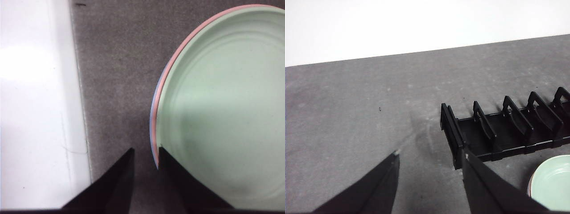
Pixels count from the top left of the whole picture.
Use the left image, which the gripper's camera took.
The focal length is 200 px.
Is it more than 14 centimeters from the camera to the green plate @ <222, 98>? yes
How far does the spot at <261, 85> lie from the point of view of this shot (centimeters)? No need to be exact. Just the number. 20
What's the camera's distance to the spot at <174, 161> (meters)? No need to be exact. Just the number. 0.10
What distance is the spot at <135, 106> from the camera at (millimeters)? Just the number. 189
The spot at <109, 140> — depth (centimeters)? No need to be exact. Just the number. 19
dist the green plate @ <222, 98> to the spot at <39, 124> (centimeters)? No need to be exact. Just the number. 17
